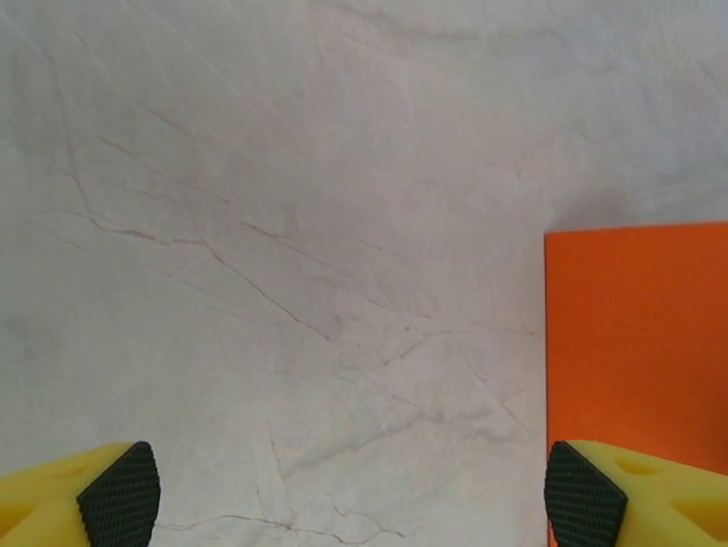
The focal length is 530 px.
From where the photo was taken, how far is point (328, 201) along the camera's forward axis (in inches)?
8.34

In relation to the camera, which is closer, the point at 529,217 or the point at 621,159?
the point at 529,217

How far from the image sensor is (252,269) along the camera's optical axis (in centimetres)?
19.0

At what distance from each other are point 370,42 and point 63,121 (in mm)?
133

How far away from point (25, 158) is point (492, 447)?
8.49 inches

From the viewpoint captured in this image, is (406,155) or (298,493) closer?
(298,493)

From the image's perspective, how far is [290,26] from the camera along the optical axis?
21.2 centimetres

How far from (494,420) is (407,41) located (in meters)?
0.180

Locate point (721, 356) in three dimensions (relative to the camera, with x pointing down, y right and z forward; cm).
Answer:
(3.5, 15.3, 23.1)

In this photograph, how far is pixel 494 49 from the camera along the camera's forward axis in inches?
11.04

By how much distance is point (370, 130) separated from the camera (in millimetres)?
228

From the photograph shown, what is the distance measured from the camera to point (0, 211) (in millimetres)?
149

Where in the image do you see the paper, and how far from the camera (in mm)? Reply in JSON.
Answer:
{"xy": [659, 334], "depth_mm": 246}

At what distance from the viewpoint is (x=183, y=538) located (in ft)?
0.544

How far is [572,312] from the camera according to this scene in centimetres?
27.0

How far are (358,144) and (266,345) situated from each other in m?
0.093

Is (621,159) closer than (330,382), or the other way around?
(330,382)

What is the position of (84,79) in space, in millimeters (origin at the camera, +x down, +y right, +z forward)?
(-62, -90, 166)
